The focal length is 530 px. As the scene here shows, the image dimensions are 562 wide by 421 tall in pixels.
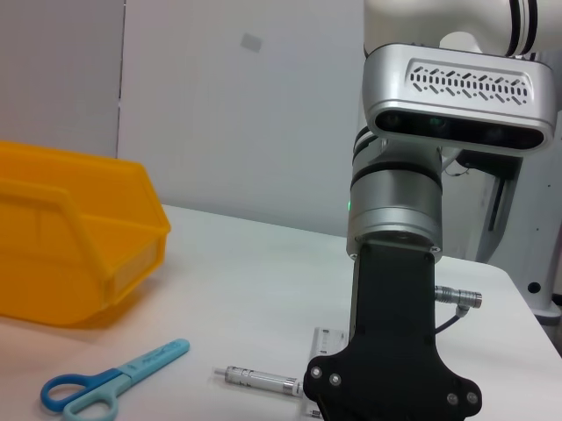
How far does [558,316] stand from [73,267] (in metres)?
2.002

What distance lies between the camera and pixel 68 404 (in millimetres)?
335

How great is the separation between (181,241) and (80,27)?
1.161 ft

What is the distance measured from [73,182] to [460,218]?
6.908 feet

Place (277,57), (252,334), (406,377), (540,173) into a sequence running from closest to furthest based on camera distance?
(406,377)
(252,334)
(277,57)
(540,173)

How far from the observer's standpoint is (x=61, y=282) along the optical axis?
420 mm

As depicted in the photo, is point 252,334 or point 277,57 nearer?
point 252,334

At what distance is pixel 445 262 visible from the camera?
738 mm

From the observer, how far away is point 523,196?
1.911m

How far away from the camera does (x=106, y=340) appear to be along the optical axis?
430mm

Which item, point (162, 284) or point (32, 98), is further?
point (32, 98)

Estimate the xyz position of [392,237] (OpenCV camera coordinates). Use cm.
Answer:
(6.3, 1.3, 28.8)

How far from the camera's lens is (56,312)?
43.2 centimetres

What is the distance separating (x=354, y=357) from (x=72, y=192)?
0.379 meters

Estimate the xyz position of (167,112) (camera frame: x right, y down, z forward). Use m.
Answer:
(-0.169, -0.157, 0.839)

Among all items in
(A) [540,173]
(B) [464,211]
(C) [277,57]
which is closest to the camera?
(C) [277,57]

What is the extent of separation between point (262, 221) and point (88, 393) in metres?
0.530

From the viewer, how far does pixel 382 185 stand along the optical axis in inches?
11.86

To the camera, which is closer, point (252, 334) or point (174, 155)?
point (252, 334)

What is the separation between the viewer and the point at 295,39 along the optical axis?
2.569ft

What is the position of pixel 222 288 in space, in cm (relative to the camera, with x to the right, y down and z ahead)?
(-5.5, 8.0, 55.7)

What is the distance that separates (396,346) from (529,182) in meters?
1.848

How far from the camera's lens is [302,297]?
22.10 inches
